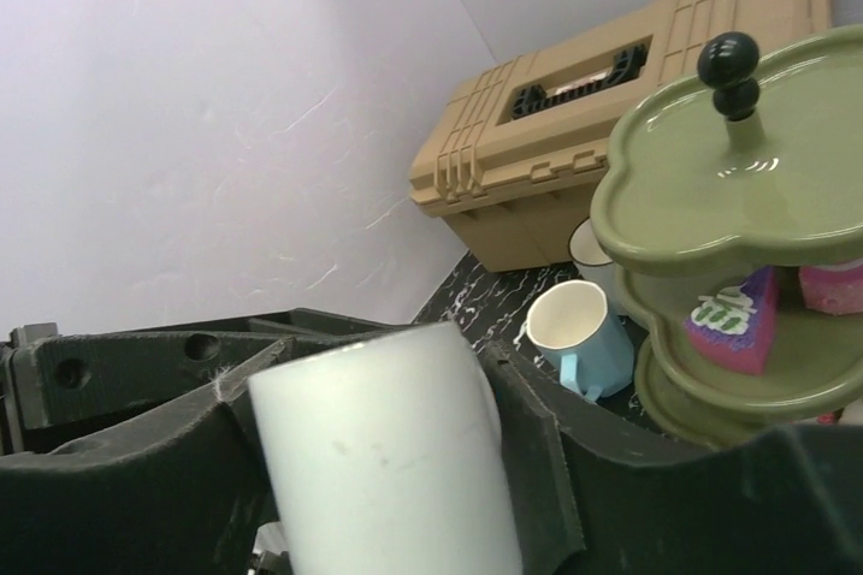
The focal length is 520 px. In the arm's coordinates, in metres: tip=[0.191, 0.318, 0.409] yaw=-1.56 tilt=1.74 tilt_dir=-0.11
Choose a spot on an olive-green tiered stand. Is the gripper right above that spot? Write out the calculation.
Olive-green tiered stand: pixel (769, 190)
Spot straight below the gripper: (570, 524)
Gap right in the picture ≈ 0.152 m
Gap up in the picture ≈ 0.149 m
Picture right, in the arm's axes = (cos(yaw), sin(yaw)) = (cos(-1.56), sin(-1.56)) = (0.011, -1.000)
Picture up, in the arm's axes = (-sin(yaw), cos(yaw)) = (1.000, 0.011)
Move = gap right × picture right + gap up × picture up = 0.152 × (0.011, -1.000) + 0.149 × (1.000, 0.011) = (0.151, -0.150) m
Goal = tip + move = (0.191, 0.318) + (0.151, -0.150) = (0.342, 0.168) m
Distance to move = √(0.151² + (-0.150)²) = 0.213 m
Lined up (within 0.02 m)? 0.213 ≥ 0.02, so no
